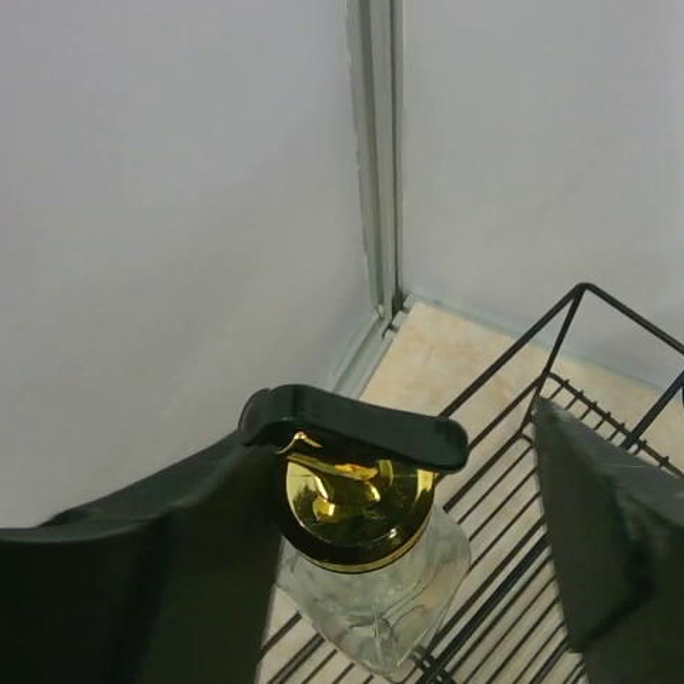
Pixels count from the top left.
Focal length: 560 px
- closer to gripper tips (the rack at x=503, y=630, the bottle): the bottle
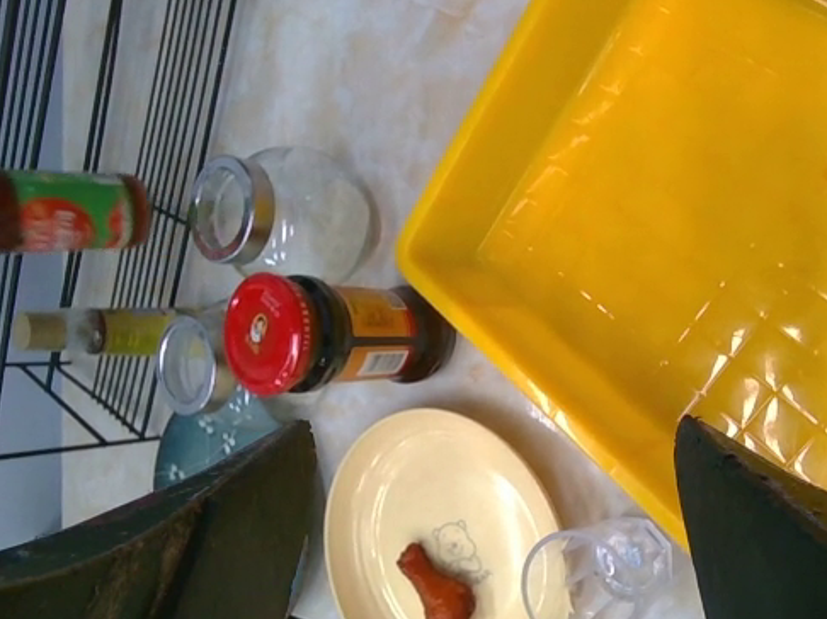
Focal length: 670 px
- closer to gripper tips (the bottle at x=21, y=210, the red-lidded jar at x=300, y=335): the red-lidded jar
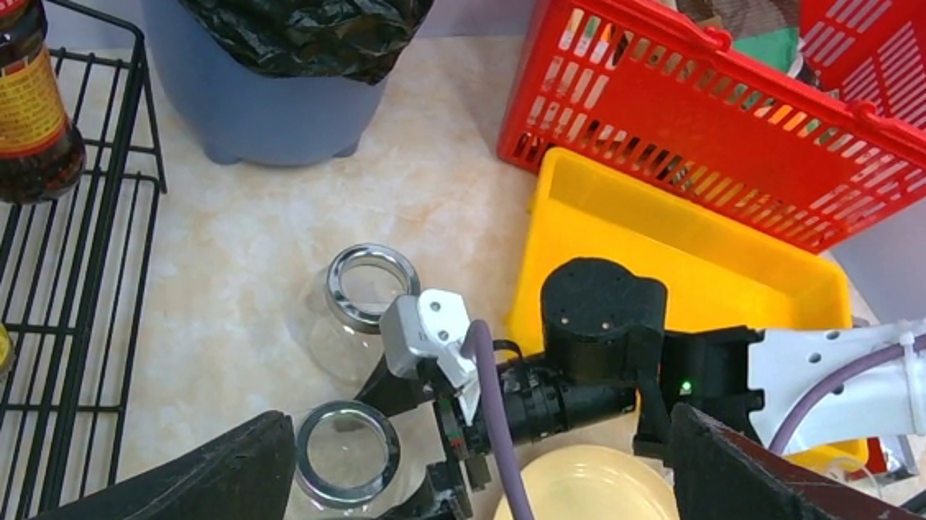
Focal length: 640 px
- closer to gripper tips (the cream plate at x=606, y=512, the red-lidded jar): the red-lidded jar
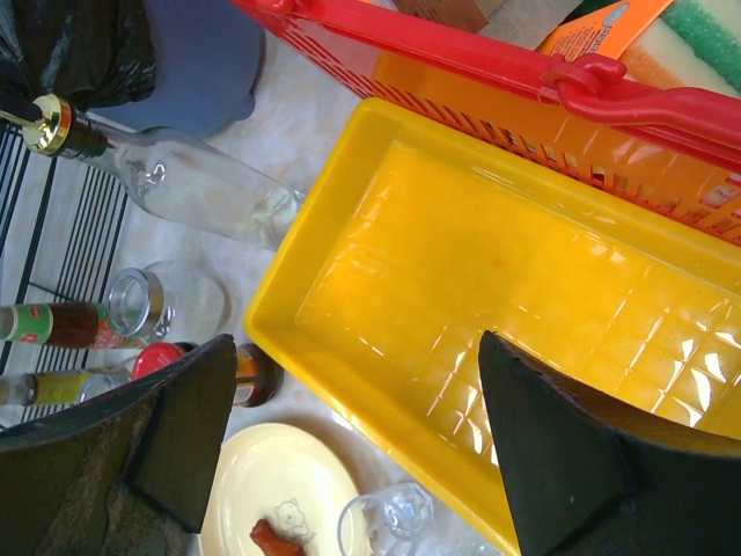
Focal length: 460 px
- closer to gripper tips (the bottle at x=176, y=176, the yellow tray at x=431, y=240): the bottle
